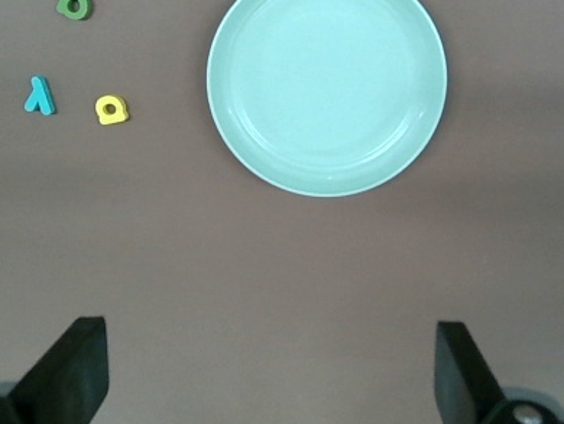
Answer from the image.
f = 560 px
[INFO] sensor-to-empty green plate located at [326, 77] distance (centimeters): 48.4
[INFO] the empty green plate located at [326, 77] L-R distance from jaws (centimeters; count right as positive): 2.5
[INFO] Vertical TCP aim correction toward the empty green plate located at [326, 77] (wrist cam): up
